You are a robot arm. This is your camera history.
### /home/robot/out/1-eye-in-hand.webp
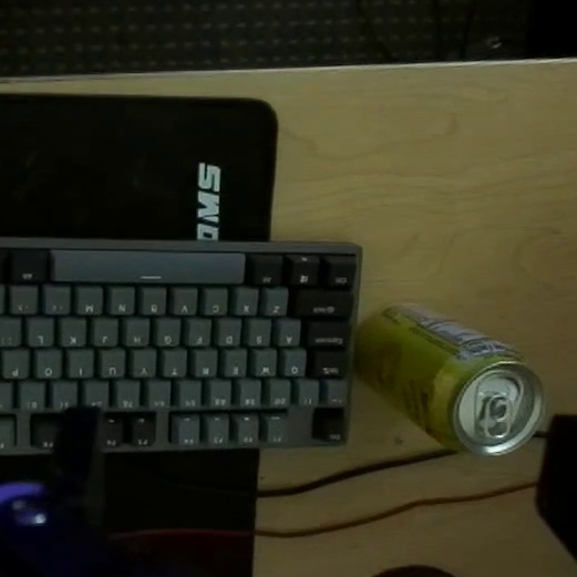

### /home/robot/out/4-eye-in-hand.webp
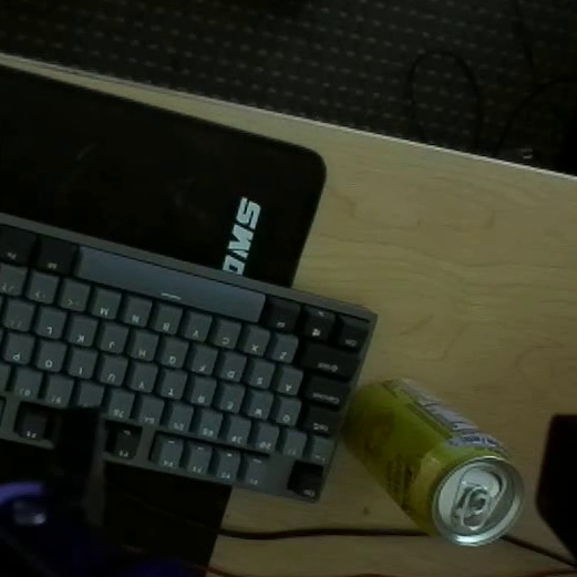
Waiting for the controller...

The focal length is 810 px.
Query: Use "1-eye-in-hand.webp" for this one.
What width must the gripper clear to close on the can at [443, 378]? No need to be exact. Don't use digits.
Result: six centimetres
